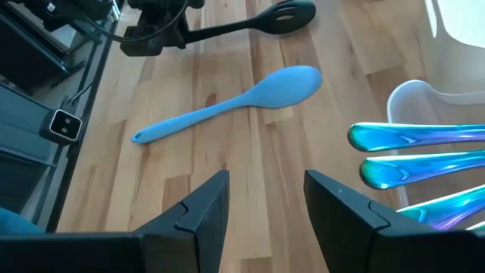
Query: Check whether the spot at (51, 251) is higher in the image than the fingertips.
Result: No.
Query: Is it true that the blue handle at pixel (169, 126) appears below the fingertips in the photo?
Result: No.
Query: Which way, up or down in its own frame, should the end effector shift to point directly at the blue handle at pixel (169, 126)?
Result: It's down.
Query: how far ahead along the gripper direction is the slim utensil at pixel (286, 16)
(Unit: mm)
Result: 292 mm more.
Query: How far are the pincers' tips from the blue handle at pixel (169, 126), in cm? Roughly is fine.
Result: Close to 27 cm.
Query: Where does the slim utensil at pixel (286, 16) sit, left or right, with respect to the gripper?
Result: For the slim utensil at pixel (286, 16), it's right.
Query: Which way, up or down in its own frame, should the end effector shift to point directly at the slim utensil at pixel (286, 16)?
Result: Move the gripper up.
